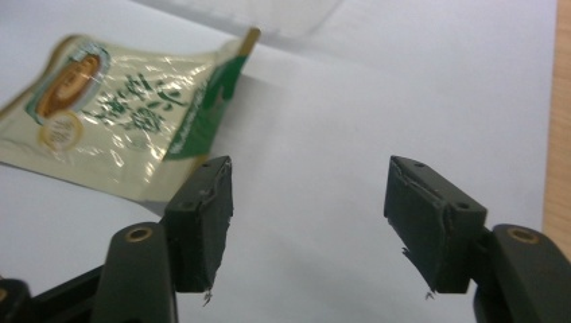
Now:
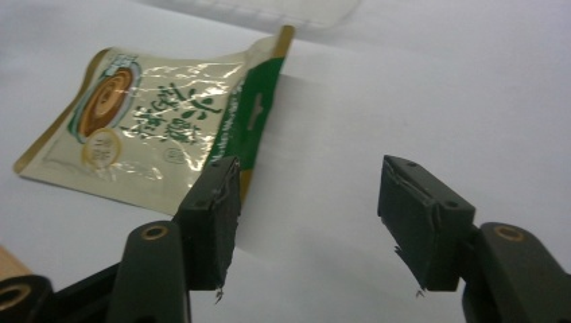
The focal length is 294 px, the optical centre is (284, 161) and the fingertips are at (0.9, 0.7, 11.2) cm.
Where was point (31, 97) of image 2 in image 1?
out of view
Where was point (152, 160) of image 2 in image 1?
[114, 146]
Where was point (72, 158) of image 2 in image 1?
[27, 138]
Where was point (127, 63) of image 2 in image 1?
[96, 51]
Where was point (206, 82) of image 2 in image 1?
[174, 76]
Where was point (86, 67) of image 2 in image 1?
[52, 50]
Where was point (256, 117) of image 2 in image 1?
[216, 112]
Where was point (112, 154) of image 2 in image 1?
[72, 137]
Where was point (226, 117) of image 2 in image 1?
[191, 110]
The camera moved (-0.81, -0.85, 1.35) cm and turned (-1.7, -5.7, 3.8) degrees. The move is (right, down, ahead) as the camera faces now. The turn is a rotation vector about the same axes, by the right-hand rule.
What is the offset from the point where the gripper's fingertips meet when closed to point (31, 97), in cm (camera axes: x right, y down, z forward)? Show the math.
In image 1: out of view, so can't triangulate
Depth by eye: about 24.4 cm
Right of the camera: about -21.3 cm
Down from the camera: about -5.3 cm
From the fingertips = (right, down, depth) - fingertips = (-21.3, -5.3, 24.4) - (0.9, 0.7, 11.2) = (-22.2, -6.0, 13.2) cm
Between the fingers? no
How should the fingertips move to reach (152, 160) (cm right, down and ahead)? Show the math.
In image 1: (114, 146)
Lens distortion: small
With the camera's turn undone = (114, 146) rotated by (1.7, 5.7, -3.8) degrees = (150, 148)
Disparity in y = 148 - 160 = -12 px
Pixels from centre = 148 - 161 = -13 px
Depth = (focal length * move down - pixels from centre * move ahead) / disparity = (294 * (-0.85) - (-13) * 1.35) / (-12) = (-249.9 - (-17.55)) / (-12) = -232.35 / (-12) = 19.4 cm
Right of the camera = (x - centre x) * depth / focal length = (152 - 284) * 19.4 / 294 = -8.7 cm
Down from the camera = (y - centre y) * depth / focal length = (160 - 161) * 19.4 / 294 = -0.1 cm
From the fingertips = (right, down, depth) - fingertips = (-8.7, -0.1, 19.4) - (0.9, 0.7, 11.2) = (-9.6, -0.8, 8.2) cm
Between the fingers? no
